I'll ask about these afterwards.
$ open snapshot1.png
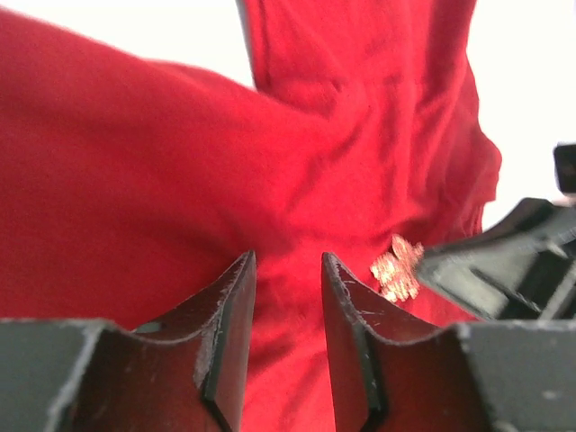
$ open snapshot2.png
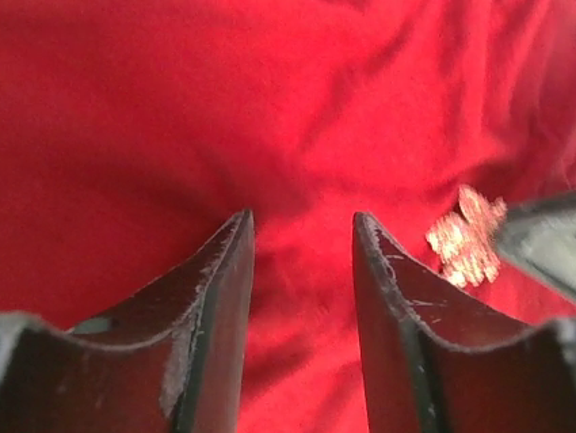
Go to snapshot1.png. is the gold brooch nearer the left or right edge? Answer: right
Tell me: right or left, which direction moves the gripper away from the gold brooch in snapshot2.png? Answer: left
